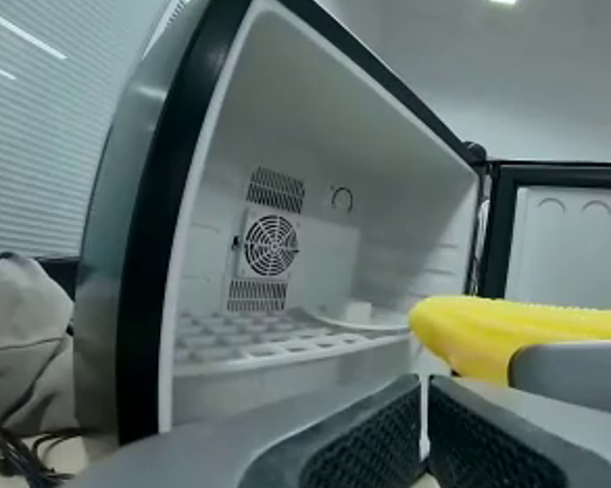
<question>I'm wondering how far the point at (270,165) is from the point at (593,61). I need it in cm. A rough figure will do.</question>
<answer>299 centimeters or so.</answer>
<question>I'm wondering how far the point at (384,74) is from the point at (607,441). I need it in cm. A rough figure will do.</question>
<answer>28 centimeters or so.</answer>
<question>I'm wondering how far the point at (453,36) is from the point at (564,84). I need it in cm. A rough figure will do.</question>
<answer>120 centimeters or so.</answer>
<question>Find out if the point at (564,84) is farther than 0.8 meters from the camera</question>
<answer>Yes.</answer>
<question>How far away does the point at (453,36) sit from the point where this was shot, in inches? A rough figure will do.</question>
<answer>The depth is 96 inches.</answer>
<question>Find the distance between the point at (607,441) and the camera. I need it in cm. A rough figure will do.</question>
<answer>4 centimeters from the camera.</answer>
